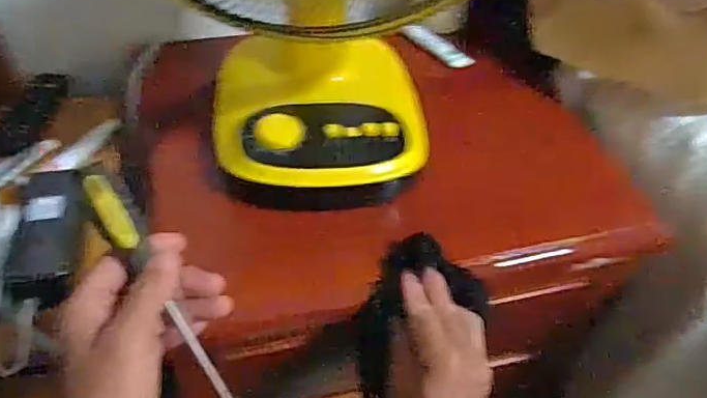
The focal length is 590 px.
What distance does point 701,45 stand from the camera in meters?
0.60

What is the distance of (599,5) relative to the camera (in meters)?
0.64

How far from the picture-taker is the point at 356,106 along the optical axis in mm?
599

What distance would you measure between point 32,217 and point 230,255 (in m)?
0.19

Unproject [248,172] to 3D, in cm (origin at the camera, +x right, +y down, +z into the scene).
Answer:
(-9.7, -2.5, 53.8)

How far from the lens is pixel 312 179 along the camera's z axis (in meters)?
0.56

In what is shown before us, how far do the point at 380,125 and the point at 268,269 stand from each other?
0.619ft

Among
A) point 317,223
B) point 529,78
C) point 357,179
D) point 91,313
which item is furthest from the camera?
point 529,78

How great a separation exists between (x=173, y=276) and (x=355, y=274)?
29.5 centimetres

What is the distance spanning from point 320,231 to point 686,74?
41.8 centimetres

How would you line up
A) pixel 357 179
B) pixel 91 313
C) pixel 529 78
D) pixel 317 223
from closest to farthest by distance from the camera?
1. pixel 91 313
2. pixel 357 179
3. pixel 317 223
4. pixel 529 78

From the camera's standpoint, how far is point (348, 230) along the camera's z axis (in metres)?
0.63

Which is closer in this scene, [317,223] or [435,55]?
[317,223]

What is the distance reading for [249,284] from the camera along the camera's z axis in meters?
0.60

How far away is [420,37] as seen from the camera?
735 mm

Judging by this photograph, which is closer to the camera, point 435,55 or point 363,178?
point 363,178

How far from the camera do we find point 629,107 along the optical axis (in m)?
0.67

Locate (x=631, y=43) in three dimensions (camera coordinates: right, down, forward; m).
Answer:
(0.298, -0.168, 0.638)

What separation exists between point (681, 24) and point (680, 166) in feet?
0.47

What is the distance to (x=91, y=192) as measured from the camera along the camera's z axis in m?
0.34

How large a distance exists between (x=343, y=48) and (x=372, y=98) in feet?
0.24

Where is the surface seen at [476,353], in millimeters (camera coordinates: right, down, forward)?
(95, 120, 465)

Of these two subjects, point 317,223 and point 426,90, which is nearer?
point 317,223
